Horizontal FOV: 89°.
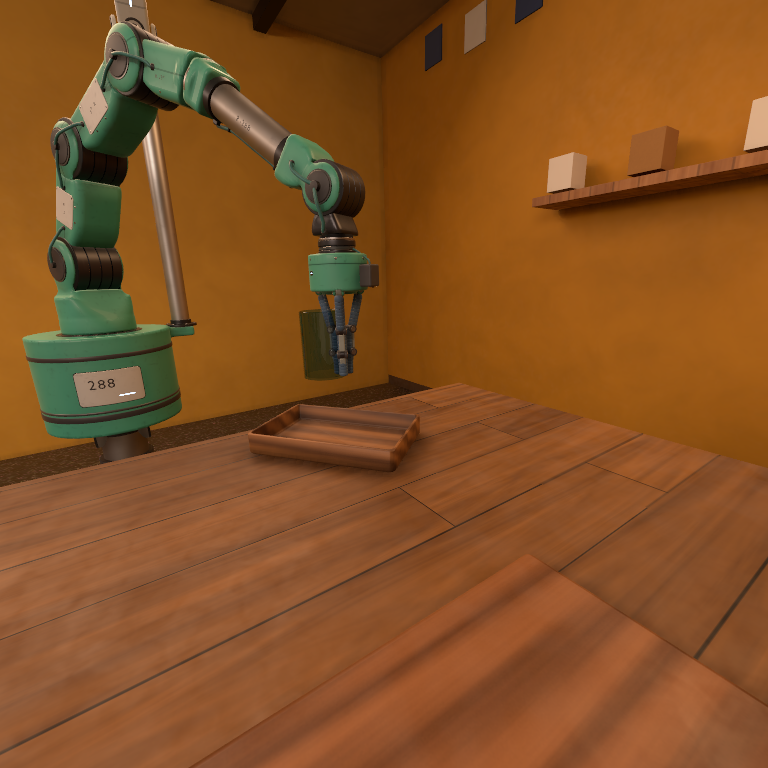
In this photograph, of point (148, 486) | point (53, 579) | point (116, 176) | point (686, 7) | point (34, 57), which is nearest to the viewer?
point (53, 579)

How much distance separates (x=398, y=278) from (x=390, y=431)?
11.275ft

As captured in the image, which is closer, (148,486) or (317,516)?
(317,516)

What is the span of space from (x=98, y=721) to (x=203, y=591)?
12.3cm

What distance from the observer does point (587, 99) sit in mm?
2260

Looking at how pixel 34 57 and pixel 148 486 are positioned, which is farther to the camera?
pixel 34 57

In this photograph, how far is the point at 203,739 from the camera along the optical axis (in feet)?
0.885

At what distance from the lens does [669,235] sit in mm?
2044

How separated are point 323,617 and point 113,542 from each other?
29.9cm

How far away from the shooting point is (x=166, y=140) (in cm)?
288.7

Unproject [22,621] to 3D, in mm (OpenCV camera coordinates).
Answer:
(-341, 224, 369)

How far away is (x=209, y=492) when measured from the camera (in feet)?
1.929

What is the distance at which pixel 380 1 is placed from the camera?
2923 mm

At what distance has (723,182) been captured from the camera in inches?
72.26

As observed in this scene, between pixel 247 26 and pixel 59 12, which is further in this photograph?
pixel 247 26

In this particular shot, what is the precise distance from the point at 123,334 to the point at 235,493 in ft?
2.287

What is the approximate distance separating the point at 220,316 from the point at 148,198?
0.975m

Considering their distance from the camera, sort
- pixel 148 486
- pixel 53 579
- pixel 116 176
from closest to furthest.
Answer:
pixel 53 579
pixel 148 486
pixel 116 176

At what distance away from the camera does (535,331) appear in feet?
9.174

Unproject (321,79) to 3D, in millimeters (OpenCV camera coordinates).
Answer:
(-545, -2654, 3413)

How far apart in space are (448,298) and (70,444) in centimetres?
320.1

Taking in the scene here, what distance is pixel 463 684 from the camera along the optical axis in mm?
286

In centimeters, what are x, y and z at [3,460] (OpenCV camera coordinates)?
(-264.9, 53.3, 272.7)
